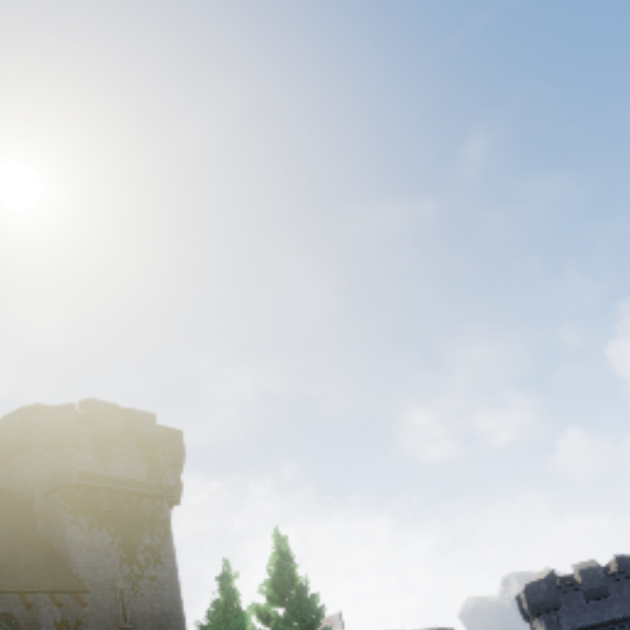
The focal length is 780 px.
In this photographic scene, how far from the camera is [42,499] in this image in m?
34.7

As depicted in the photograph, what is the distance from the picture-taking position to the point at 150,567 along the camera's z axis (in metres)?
35.9

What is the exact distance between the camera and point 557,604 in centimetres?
3950

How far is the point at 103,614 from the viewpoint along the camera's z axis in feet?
107

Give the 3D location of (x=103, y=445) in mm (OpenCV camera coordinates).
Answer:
(-9458, 6361, 36623)

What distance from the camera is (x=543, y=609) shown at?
130 feet

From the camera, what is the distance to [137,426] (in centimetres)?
3822

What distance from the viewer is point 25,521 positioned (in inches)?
1356

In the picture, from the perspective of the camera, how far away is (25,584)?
30341 mm

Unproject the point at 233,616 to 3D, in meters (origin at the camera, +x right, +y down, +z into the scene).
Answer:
(-3.13, 11.79, 29.01)

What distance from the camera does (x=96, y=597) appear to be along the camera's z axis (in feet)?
108
